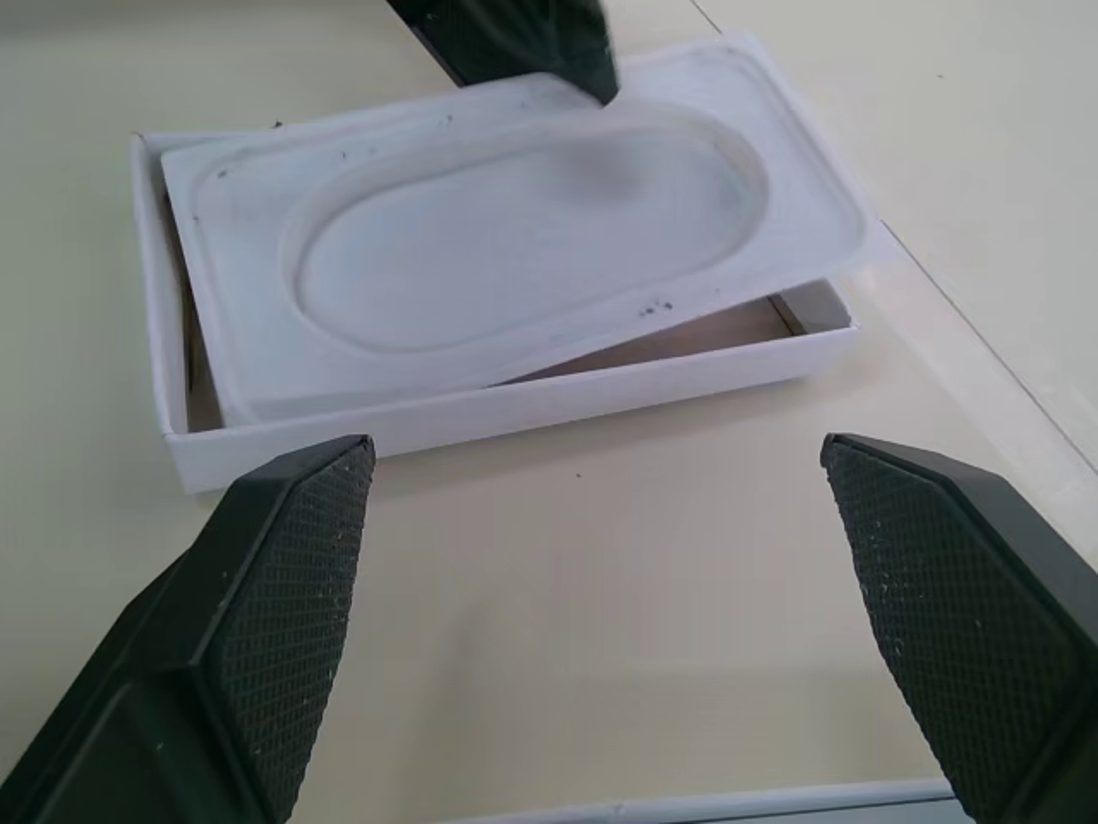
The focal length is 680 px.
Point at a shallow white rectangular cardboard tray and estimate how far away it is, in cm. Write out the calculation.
Pixel: (470, 239)
Edges: (195, 295), (835, 163)
Span in the image = sqrt((835 - 195)^2 + (295 - 163)^2) = 653 px
Physical span ≈ 18.0 cm
Distance from the camera = focal length * physical span / span in the image = 680 * 18.0 / 653 = 18.7 cm
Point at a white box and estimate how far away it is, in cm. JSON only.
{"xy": [642, 373], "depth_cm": 17.2}
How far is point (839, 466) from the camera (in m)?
0.097
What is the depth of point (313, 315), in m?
0.167
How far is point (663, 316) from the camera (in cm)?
16.5
